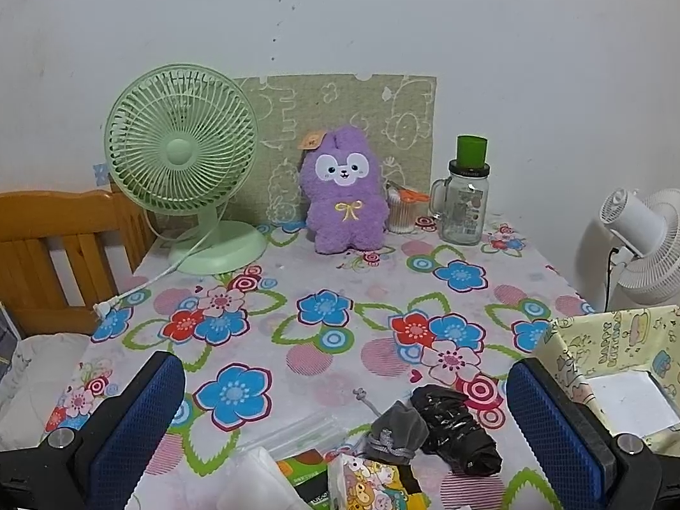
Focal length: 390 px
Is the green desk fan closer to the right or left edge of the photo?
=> left
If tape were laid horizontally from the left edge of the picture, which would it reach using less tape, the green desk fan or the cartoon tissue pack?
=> the green desk fan
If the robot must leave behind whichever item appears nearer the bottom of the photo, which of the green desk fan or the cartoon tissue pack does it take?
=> the green desk fan
